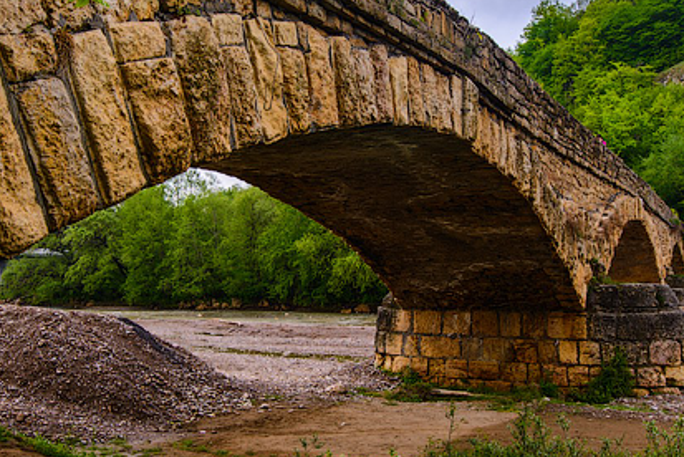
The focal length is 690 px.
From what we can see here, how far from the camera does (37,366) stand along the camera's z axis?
8727 millimetres

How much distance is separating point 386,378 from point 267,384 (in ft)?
6.89

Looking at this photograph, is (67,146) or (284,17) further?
(284,17)

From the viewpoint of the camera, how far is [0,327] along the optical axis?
392 inches

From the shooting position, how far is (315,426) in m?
8.19

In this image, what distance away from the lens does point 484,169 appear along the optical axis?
759 centimetres

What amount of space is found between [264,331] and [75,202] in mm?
23229

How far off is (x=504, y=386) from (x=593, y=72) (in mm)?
41849

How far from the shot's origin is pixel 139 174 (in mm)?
3255

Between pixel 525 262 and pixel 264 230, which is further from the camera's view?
pixel 264 230

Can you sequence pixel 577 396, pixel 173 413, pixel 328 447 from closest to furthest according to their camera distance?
1. pixel 328 447
2. pixel 173 413
3. pixel 577 396

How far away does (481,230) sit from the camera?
9265mm

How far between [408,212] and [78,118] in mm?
6404

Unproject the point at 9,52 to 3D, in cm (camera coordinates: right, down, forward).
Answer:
(-135, -71, 269)

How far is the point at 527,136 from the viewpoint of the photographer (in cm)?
850

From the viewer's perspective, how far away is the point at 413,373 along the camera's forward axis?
38.5ft

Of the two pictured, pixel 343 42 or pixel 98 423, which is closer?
pixel 343 42

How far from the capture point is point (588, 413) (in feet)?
30.6

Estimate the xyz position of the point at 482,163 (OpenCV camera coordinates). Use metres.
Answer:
(1.44, -0.68, 7.40)

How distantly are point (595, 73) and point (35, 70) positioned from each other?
49457mm

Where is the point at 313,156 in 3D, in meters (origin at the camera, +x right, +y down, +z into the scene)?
(-0.32, -0.73, 7.05)

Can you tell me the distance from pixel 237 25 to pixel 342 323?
83.7ft

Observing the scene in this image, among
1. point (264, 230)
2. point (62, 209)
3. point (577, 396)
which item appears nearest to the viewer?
point (62, 209)
